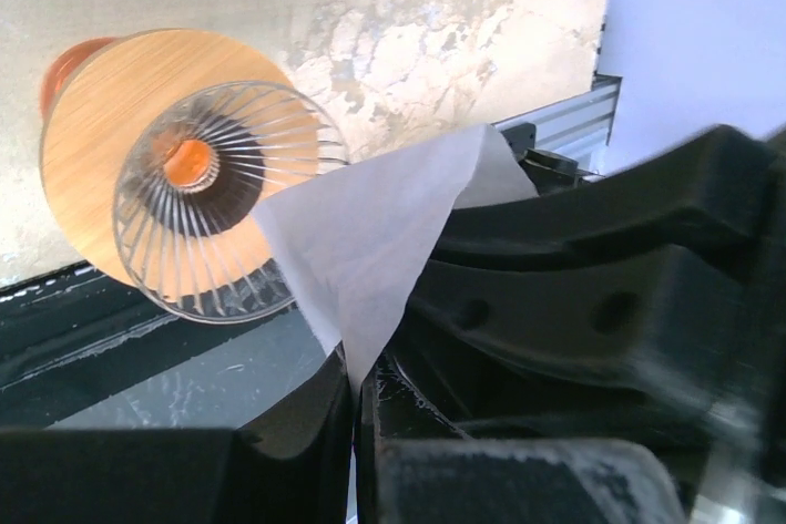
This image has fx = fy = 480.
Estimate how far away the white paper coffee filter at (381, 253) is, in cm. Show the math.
Physical span ~ 7.5 cm
Edge pixels: (297, 304), (521, 171)
Span in pixels = sqrt((521 - 297)**2 + (304 - 171)**2) = 261 px
Distance = focal length * physical span / span in pixels = 480 * 7.5 / 261 = 13.8 cm
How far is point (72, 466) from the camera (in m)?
0.032
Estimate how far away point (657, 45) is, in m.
0.616
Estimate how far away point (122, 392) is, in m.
0.378
